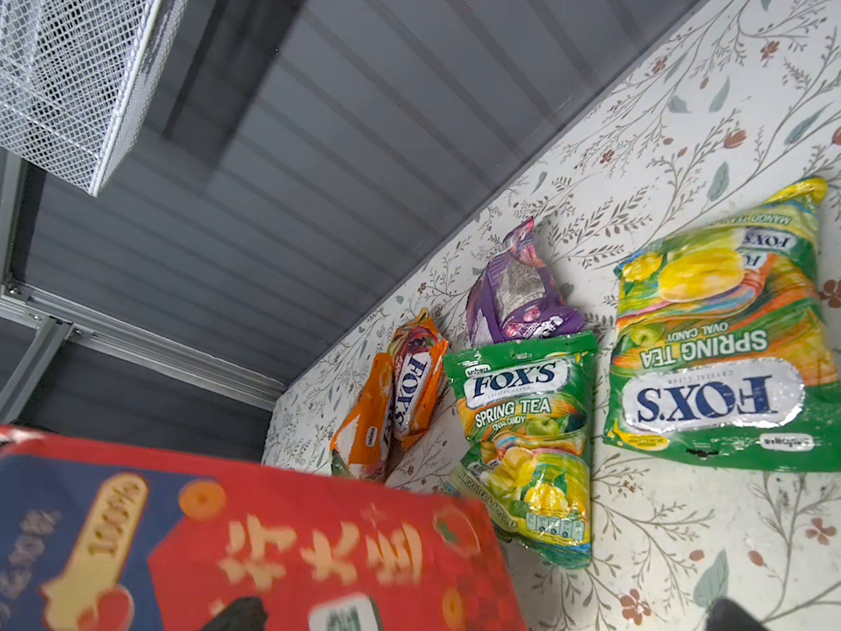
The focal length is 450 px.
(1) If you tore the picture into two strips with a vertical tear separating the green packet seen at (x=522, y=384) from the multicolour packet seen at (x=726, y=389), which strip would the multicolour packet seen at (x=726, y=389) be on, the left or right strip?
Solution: right
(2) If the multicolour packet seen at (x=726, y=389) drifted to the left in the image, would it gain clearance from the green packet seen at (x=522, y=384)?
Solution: no
